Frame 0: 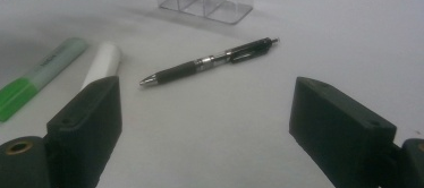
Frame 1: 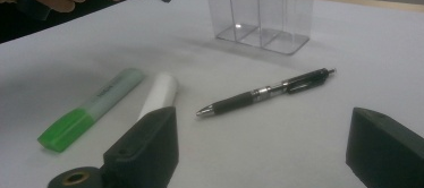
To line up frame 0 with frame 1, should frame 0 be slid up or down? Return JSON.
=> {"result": "down"}
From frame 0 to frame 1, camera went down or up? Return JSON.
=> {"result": "up"}
